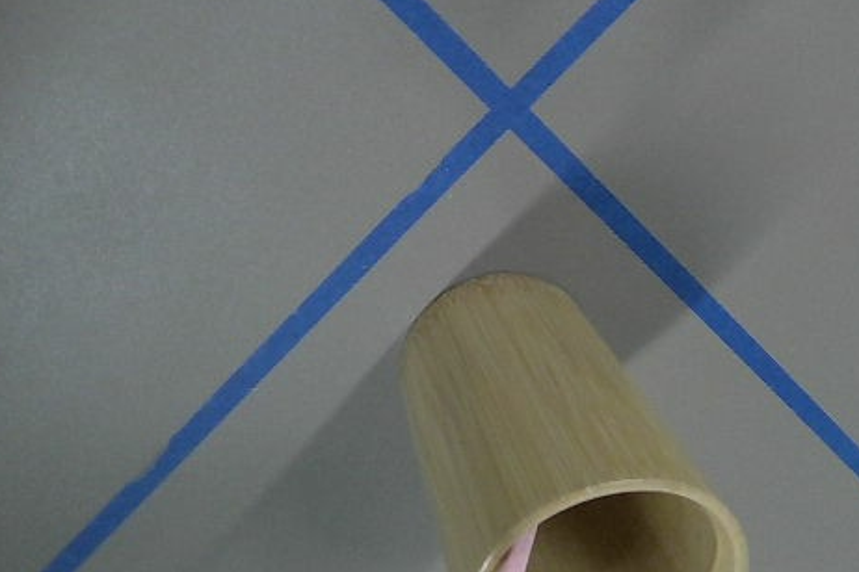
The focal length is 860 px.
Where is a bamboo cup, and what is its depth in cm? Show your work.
Pixel: (534, 433)
Edges: (449, 563), (652, 413)
Size in pixels = sqrt((652 - 449)^2 + (563 - 413)^2) = 252 px
Actual size: about 7.2 cm
Distance from the camera = focal length * actual size / size in pixels = 860 * 7.2 / 252 = 24.6 cm
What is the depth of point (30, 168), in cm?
27.6
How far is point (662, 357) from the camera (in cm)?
36.0
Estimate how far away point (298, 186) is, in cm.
29.7
